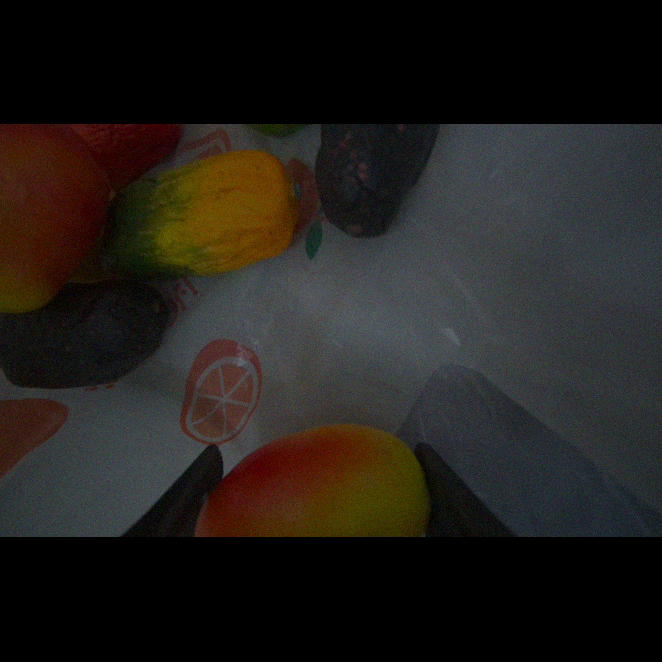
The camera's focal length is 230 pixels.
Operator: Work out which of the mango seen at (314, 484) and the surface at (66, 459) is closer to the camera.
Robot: mango seen at (314, 484)
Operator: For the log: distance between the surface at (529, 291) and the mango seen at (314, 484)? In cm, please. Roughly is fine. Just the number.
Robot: 11
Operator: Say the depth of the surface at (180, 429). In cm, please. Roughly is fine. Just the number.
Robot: 14
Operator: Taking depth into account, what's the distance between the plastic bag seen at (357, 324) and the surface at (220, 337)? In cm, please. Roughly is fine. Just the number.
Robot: 8
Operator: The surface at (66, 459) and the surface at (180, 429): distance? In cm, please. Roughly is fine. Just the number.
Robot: 10
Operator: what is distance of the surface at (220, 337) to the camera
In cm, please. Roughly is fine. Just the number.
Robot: 14
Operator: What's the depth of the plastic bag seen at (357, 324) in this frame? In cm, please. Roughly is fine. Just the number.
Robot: 12
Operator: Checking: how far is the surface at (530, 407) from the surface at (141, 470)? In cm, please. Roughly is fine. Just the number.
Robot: 21
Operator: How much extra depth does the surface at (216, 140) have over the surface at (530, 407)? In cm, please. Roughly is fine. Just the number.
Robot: 6
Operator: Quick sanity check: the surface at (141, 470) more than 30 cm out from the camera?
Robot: no
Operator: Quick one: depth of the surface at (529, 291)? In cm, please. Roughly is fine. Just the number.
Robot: 10
